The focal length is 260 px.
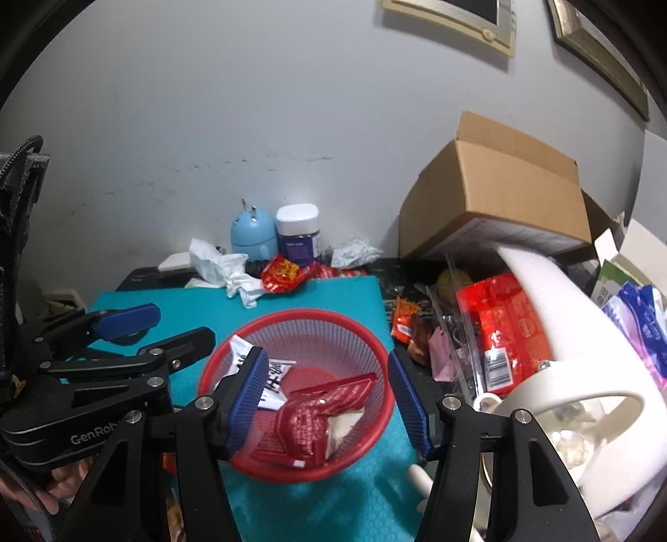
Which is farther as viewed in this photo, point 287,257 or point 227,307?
point 287,257

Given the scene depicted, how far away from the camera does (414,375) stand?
9.2 cm

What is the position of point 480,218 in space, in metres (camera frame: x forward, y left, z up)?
(0.213, -0.148, 0.064)

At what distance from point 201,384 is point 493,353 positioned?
0.284 metres

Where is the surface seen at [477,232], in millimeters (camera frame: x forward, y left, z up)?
(249, -167, 58)

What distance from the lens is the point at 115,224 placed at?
1.451ft

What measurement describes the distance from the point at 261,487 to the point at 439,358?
0.750 ft

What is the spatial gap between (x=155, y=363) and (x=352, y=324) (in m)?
0.189

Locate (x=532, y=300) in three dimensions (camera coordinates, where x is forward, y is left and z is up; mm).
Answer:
(174, -179, -14)

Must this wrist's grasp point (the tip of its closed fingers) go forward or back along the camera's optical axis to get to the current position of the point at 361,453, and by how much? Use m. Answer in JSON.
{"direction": "forward", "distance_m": 0.022}

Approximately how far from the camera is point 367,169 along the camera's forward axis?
39.2 centimetres

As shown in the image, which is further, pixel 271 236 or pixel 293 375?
pixel 271 236

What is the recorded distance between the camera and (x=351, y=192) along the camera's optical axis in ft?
1.369

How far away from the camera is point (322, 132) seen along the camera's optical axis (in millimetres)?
357

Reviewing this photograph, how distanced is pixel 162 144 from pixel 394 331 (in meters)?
0.507

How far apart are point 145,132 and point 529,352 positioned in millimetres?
664

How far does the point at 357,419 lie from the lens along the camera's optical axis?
194mm

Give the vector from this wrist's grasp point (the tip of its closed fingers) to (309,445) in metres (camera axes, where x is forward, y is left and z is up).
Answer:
(0.026, 0.015, -0.077)

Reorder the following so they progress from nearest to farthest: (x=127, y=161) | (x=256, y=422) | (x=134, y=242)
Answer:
(x=256, y=422) → (x=127, y=161) → (x=134, y=242)

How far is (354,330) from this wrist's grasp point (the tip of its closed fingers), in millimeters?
125

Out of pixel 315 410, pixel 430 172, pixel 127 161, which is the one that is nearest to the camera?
pixel 315 410

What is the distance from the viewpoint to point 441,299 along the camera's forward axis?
30.7 cm

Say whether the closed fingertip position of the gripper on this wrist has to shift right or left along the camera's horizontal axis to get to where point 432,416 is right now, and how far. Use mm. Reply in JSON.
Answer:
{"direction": "right", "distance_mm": 31}

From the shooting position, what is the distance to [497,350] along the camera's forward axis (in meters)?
0.208

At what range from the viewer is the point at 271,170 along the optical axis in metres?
0.395

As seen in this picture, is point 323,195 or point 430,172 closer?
point 430,172

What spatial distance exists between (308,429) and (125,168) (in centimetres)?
57.1
